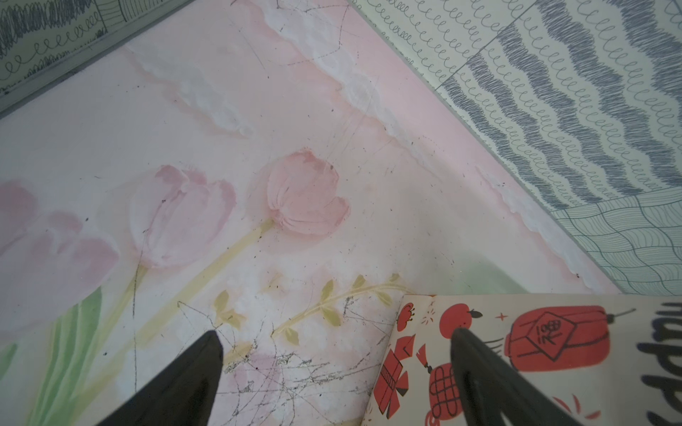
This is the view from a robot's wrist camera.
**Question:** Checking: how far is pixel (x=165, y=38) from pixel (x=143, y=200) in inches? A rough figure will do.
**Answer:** Around 7 inches, point to point.

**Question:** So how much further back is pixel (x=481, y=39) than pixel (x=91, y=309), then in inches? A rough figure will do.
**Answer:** 8 inches.

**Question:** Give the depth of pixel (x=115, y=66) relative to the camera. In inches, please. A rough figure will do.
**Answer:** Pixel (x=115, y=66) sits about 10 inches away.

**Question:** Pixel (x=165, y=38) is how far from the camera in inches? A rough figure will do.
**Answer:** Maybe 11 inches.

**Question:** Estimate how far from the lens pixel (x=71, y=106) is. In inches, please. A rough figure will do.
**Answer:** It's roughly 9 inches from the lens.

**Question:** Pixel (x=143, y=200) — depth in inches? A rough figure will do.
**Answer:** The camera is 9 inches from pixel (x=143, y=200).

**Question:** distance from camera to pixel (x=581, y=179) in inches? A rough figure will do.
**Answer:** Depth: 20 inches.

